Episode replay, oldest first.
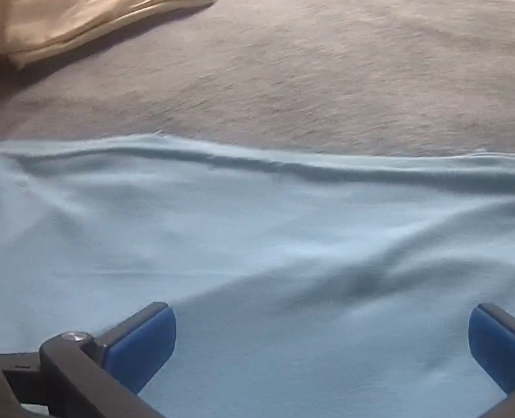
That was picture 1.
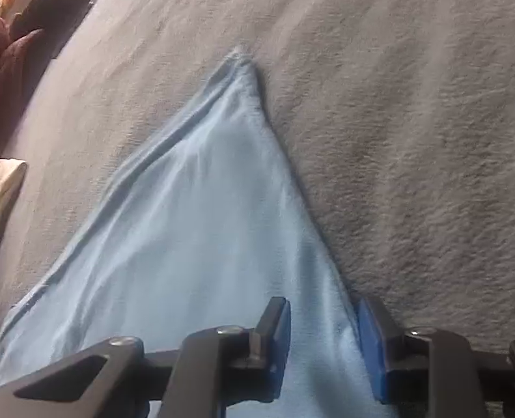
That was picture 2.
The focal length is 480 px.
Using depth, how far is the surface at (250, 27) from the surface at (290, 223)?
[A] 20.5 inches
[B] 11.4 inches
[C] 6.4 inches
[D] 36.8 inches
[C] 6.4 inches
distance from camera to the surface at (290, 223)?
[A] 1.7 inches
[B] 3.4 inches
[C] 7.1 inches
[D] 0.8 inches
[C] 7.1 inches
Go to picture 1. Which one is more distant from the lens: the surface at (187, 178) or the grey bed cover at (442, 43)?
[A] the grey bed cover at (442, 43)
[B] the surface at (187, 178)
[A] the grey bed cover at (442, 43)
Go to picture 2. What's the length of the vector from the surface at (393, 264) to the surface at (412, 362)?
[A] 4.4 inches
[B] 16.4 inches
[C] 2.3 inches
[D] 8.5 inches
[C] 2.3 inches
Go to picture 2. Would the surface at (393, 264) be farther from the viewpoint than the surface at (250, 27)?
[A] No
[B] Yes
[A] No
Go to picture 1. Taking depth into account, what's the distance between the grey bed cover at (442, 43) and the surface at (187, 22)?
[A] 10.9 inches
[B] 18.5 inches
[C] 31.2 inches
[A] 10.9 inches
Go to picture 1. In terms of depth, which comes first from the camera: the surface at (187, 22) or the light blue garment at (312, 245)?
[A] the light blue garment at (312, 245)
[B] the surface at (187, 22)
[A] the light blue garment at (312, 245)
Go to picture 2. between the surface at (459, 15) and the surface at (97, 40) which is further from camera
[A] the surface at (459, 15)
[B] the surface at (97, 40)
[B] the surface at (97, 40)
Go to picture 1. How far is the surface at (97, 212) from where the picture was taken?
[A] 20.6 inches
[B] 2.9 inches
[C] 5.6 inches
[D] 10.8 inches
[D] 10.8 inches
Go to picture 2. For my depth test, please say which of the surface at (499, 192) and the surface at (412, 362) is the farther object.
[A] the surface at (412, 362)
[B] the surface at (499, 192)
[B] the surface at (499, 192)
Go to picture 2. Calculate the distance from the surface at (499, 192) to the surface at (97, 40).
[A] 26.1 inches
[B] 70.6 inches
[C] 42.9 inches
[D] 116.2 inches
[A] 26.1 inches
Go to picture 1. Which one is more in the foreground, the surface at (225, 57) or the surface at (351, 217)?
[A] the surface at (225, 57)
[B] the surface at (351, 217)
[B] the surface at (351, 217)
